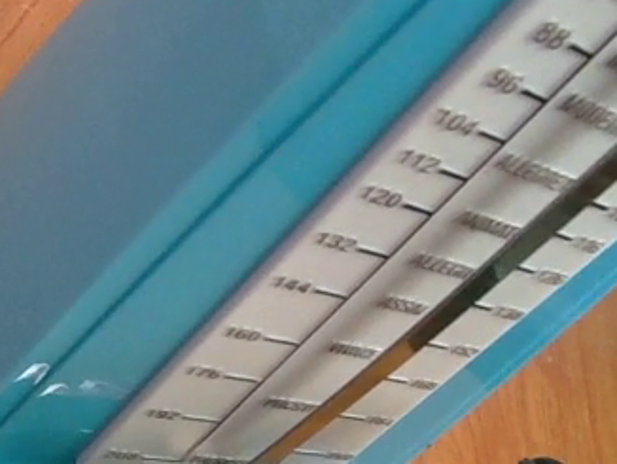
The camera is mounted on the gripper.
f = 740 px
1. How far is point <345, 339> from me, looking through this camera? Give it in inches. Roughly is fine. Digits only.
3
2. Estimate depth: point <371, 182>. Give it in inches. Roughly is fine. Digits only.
3
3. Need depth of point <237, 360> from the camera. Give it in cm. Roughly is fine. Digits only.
9
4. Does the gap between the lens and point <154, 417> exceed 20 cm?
no
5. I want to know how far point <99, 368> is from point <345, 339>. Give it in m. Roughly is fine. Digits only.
0.03
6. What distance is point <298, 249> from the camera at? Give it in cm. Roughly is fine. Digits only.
8
